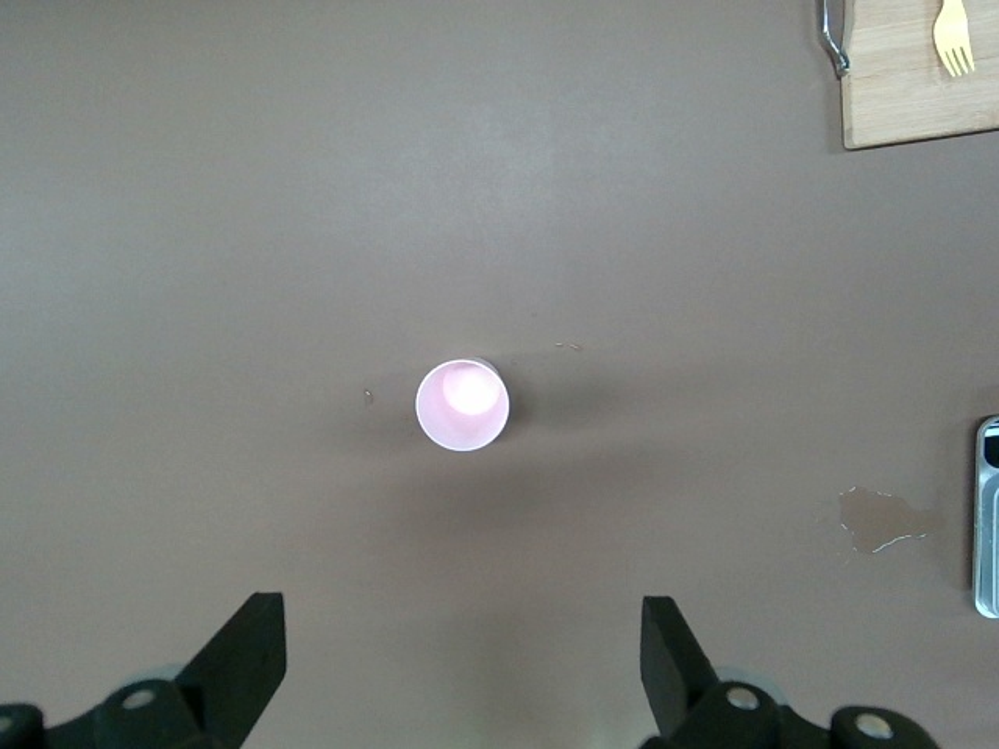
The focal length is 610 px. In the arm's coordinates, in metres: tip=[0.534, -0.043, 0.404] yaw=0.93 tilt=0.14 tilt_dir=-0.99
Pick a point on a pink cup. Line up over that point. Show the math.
Pink cup: at (462, 398)
Spot straight below the gripper: (513, 352)
Offset right in the image: about -0.048 m
Offset up in the image: about -0.041 m
Image right, in the arm's axes = (cos(yaw), sin(yaw)) = (cos(0.93), sin(0.93)) = (0.598, 0.802)
Image up, in the arm's axes = (-sin(yaw), cos(yaw)) = (-0.802, 0.598)
Move = offset right * image right + offset up * image up = -0.048 * (0.598, 0.802) + (-0.041) * (-0.802, 0.598) = (0.004, -0.063) m
New position = tip + move = (0.534, -0.043) + (0.004, -0.063) = (0.538, -0.106) m
Length of the move = sqrt(0.004^2 + (-0.063)^2) = 0.063 m
Already lined up (within 0.02 m)? 0.063 >= 0.02, so no
